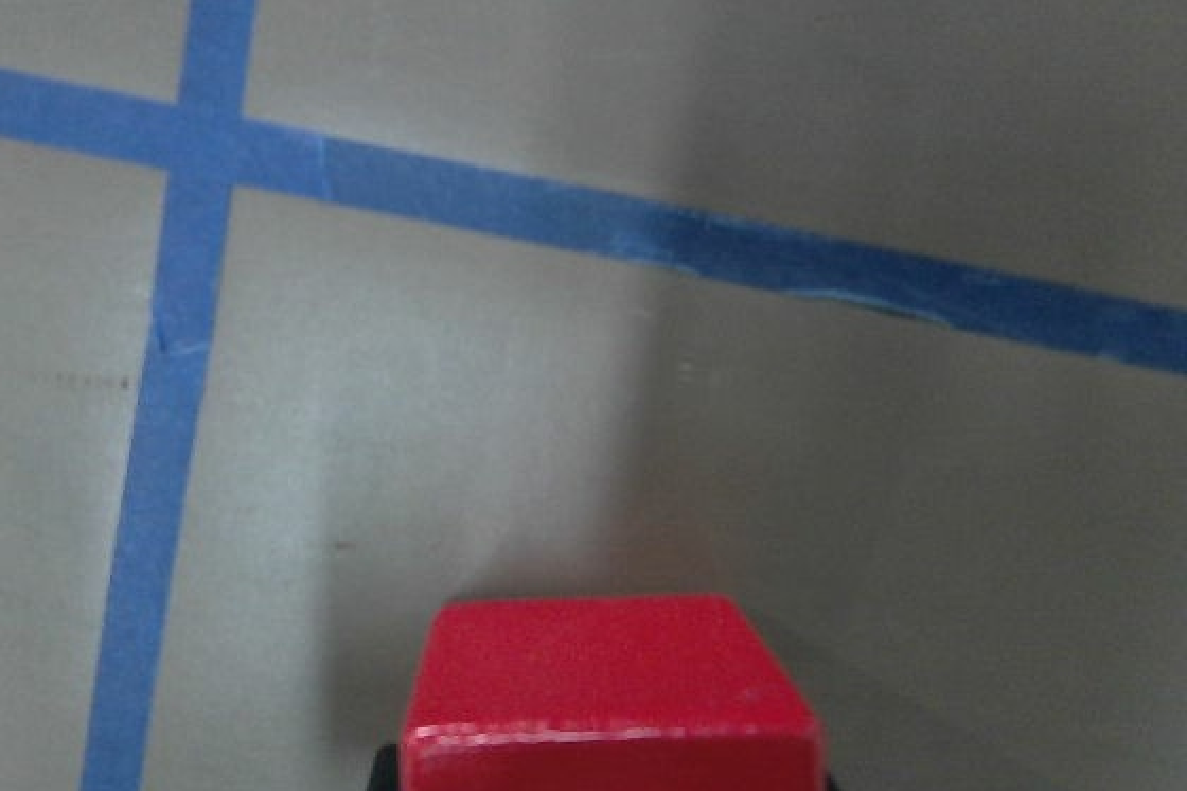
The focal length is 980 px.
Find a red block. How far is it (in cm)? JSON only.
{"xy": [615, 756], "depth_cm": 11.0}
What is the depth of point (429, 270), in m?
0.157
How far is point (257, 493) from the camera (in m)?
0.163
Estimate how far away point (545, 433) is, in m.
0.161
